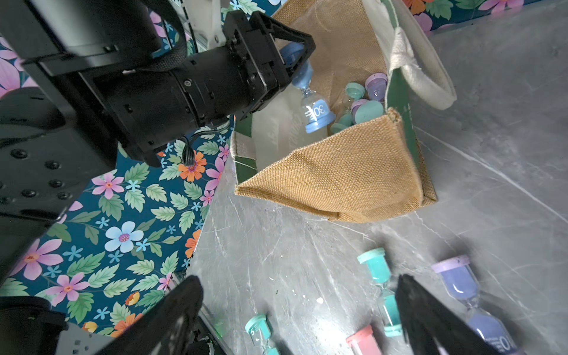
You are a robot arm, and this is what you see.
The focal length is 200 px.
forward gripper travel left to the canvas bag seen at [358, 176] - 13.5 centimetres
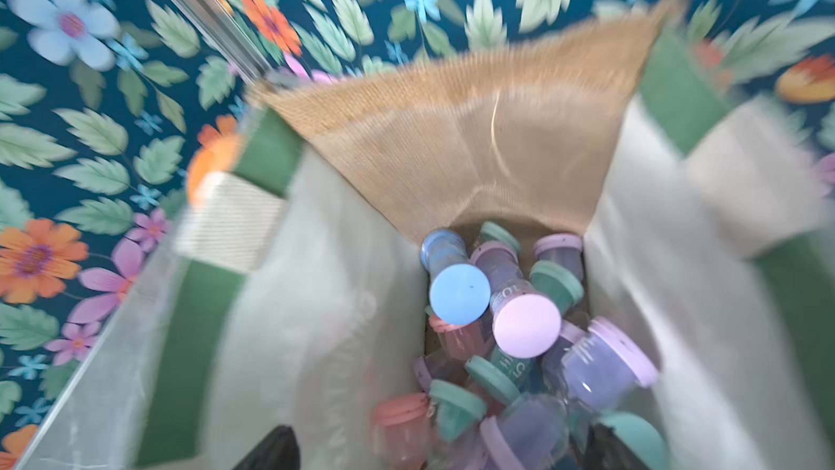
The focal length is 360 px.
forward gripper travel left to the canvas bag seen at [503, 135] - 13.6 centimetres
